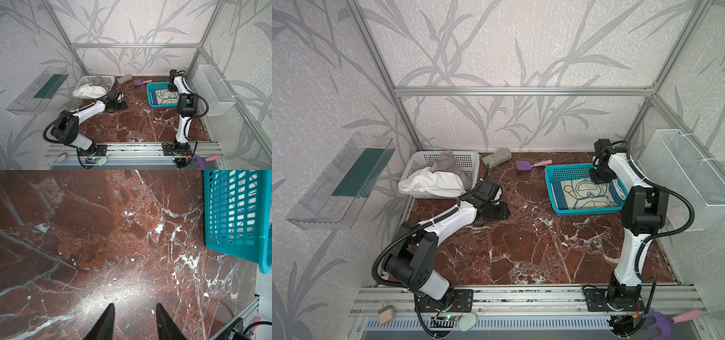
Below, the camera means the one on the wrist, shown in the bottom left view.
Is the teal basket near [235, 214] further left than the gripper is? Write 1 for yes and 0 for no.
0
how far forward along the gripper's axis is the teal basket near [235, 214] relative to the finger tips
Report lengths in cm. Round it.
13cm.
